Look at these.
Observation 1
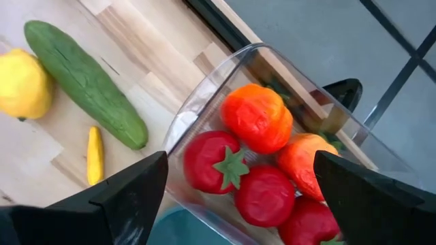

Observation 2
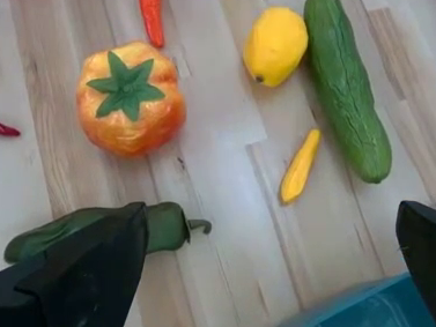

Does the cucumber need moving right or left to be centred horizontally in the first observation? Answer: right
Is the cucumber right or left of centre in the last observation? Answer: right
